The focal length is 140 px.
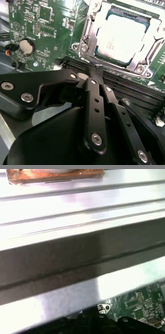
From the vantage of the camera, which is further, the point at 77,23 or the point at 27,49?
the point at 27,49

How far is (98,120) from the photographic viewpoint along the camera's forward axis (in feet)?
0.244

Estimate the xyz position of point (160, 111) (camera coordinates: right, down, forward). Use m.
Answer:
(0.098, 0.037, 0.170)

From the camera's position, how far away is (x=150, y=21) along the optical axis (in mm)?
128

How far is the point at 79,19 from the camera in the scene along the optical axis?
15.2cm

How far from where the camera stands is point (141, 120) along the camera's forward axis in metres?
0.102

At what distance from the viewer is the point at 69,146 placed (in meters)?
0.062

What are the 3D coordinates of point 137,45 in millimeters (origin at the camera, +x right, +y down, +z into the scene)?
(57, -39, 142)

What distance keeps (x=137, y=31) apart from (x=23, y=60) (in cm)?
16.1

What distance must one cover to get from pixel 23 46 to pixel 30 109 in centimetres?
14.3

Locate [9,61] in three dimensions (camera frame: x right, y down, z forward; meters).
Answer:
(-0.118, -0.034, 0.218)

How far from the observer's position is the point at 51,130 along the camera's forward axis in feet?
0.214

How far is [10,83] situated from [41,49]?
0.400ft

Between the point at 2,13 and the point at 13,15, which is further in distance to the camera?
the point at 2,13

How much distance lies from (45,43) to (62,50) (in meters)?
0.025

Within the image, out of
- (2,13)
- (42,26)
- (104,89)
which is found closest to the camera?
(104,89)

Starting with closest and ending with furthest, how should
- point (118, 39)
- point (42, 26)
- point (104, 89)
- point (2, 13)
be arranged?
1. point (104, 89)
2. point (118, 39)
3. point (42, 26)
4. point (2, 13)

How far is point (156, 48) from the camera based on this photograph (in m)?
0.140

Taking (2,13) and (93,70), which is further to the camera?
(2,13)

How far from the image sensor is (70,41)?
0.552 ft

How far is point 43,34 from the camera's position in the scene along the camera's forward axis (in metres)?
0.174

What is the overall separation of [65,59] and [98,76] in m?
0.056

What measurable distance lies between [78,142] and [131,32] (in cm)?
11.8
